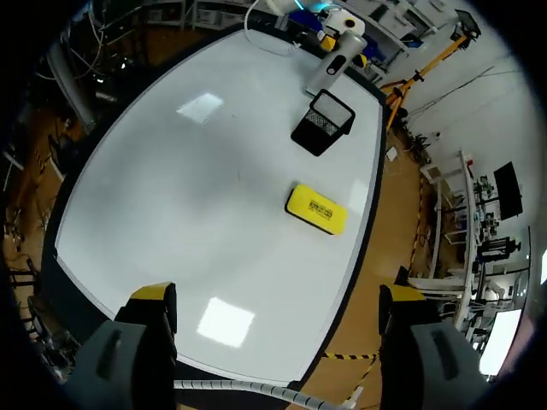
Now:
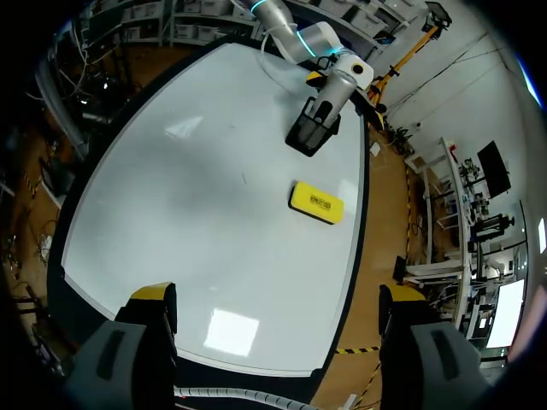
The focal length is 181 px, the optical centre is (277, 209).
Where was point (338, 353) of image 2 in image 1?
[326, 356]
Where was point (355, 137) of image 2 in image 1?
[371, 140]
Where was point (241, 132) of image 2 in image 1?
[244, 124]
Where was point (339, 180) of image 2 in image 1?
[346, 186]
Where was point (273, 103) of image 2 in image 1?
[282, 95]
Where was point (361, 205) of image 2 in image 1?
[368, 215]
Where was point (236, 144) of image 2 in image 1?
[237, 137]
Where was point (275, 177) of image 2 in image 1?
[275, 176]
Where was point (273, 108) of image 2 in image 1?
[282, 100]
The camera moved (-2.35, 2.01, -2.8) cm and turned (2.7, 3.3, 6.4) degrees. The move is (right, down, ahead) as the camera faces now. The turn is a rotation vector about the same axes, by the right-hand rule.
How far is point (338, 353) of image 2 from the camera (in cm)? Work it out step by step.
Same point in image 1: (326, 356)
Lens distortion: too large to triangulate
Depth ≈ 103.1 cm
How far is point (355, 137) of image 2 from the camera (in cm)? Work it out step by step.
Same point in image 1: (371, 140)
Lens distortion: too large to triangulate
Depth ≈ 48.2 cm
